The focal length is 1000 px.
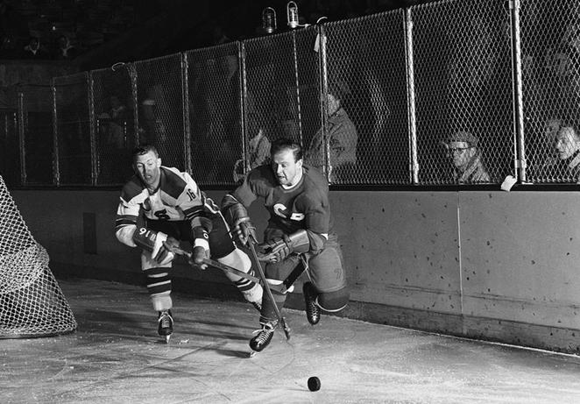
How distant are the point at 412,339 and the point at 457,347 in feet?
1.53

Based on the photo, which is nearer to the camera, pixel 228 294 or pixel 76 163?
pixel 228 294

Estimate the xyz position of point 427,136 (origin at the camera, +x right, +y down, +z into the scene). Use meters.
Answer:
(1.12, -0.54, 8.13)

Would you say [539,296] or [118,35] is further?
[118,35]

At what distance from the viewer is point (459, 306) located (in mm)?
7680

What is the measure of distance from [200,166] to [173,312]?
1.89m

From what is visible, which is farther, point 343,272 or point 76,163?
point 76,163

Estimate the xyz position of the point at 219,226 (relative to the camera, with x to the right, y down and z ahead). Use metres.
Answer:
(-0.60, 0.21, 8.48)

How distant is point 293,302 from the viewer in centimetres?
940

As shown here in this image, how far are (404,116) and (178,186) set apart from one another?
6.42 ft

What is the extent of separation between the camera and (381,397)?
234 inches

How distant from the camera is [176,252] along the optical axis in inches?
301

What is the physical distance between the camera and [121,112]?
1188 centimetres

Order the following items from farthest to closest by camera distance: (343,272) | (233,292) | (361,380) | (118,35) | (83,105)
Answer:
(118,35)
(83,105)
(233,292)
(343,272)
(361,380)

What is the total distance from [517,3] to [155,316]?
4.42m

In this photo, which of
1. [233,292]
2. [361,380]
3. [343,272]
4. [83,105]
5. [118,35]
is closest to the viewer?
[361,380]

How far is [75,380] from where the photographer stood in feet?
22.0

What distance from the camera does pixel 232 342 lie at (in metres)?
7.90

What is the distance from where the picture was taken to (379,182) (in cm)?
855

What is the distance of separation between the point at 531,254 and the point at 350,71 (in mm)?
2511

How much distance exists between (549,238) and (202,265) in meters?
2.51

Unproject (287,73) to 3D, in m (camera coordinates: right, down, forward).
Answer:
(-0.02, -1.21, 9.39)

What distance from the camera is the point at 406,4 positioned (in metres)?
10.2
